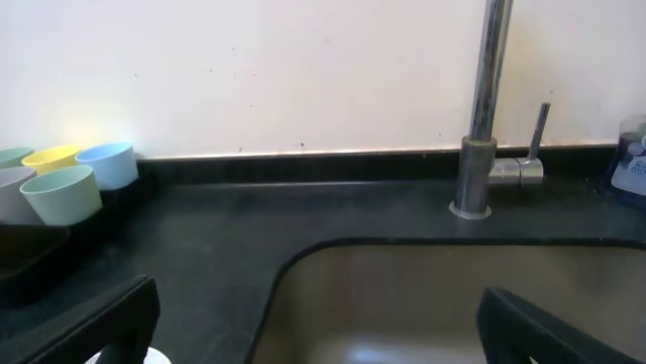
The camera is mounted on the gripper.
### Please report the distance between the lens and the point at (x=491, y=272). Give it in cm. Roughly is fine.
33 cm

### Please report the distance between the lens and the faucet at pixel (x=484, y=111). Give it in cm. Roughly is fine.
35 cm

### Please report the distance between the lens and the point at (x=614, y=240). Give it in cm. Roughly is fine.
34 cm

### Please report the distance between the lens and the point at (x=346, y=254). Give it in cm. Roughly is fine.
36 cm

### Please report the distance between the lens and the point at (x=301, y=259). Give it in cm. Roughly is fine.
36 cm

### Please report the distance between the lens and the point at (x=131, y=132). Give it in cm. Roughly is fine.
52 cm

